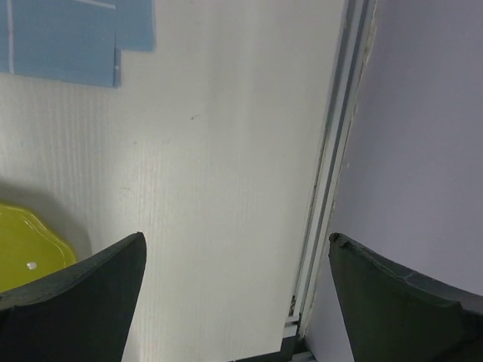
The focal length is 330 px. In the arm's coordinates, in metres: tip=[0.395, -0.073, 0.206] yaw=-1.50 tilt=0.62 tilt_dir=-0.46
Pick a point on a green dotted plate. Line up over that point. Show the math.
Green dotted plate: pixel (17, 250)
Going straight down, the gripper lands at: (170, 151)
Error right in the picture ≈ -0.146 m
Error up in the picture ≈ -0.080 m
Picture right, in the arm's axes = (cos(yaw), sin(yaw)) = (cos(-1.50), sin(-1.50)) = (0.071, -0.997)
Picture up, in the arm's axes = (-sin(yaw), cos(yaw)) = (0.997, 0.071)
Move = error right · picture right + error up · picture up = -0.146 · (0.071, -0.997) + (-0.080) · (0.997, 0.071) = (-0.090, 0.140) m
Target = tip + move = (0.395, -0.073) + (-0.090, 0.140) = (0.305, 0.067) m
Length of the move = √((-0.090)² + 0.140²) = 0.166 m
Lined up before the move (within 0.02 m)? 0.166 ≥ 0.02, so no
